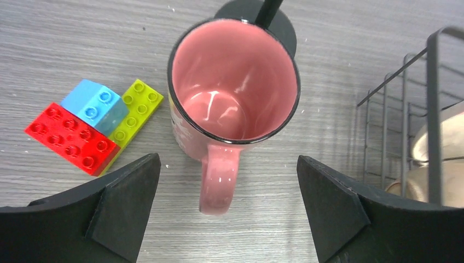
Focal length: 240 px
<question>Turned upside down by a half turn, would the image show the dish rack seen at x=429, y=116 in its right half?
1) yes 2) no</question>
<answer>2) no</answer>
<question>Swinging the camera right or left would put the dish rack seen at x=429, y=116 farther from the centre of view. Which is it?
1) right 2) left</question>
<answer>2) left</answer>
